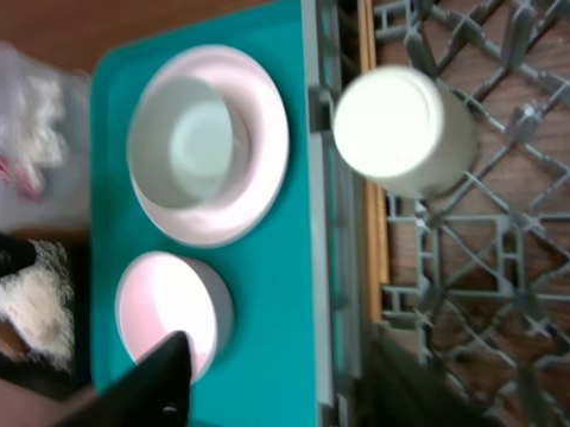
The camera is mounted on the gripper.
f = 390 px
> I want to know how far the napkin near (33, 119) is from the cup near (400, 123). Tell me briefly.
44.2 centimeters
> Checking: how far is the point at (283, 205) from the point at (340, 235)? Tell me briefly.
Just about 10.0 centimeters.
> In terms of distance to the camera, which is greater: the point at (336, 377) or the cup near (400, 123)? Answer in a sentence.
The farther one is the point at (336, 377).
> How far does the point at (336, 377) sit from the point at (361, 202)? Tell me briefly.
Looks like 11.9 centimeters.
> Distance of the napkin near (33, 119) from the lens? Tell me briefly.
Looks like 44.6 centimeters.
